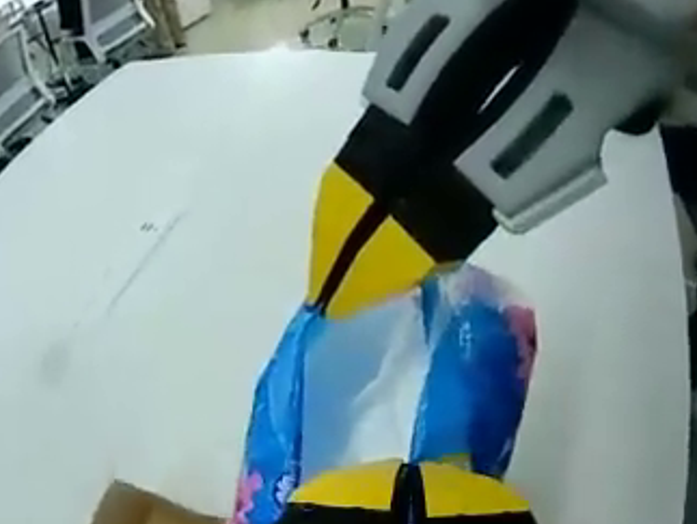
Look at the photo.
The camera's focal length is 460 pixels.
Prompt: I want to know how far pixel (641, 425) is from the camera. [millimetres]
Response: 282 mm.

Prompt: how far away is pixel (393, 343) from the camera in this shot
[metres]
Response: 0.15 m.

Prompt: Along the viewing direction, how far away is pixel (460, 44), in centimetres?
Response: 11 cm.

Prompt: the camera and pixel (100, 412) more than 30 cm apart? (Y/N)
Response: Y.

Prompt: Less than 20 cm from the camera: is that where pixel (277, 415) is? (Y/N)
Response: Y.

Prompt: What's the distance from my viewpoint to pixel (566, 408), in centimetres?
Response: 31 cm.

